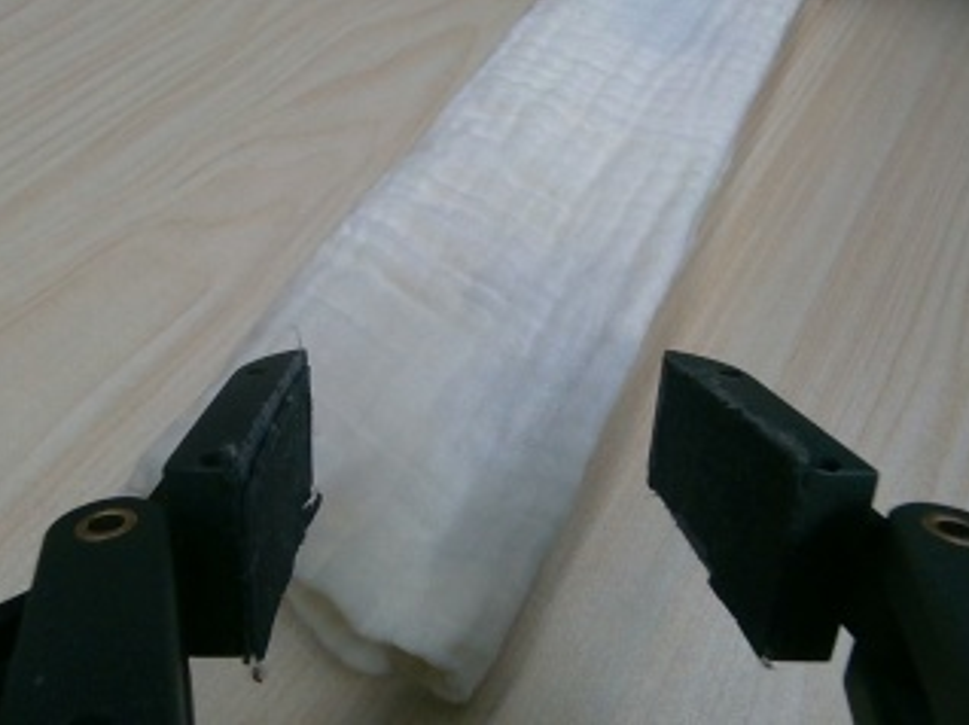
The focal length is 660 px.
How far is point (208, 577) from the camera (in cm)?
6.9
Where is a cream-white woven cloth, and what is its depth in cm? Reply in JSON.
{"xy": [467, 306], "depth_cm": 16.2}
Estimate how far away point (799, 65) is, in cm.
21.6
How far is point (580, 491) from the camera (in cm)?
14.2
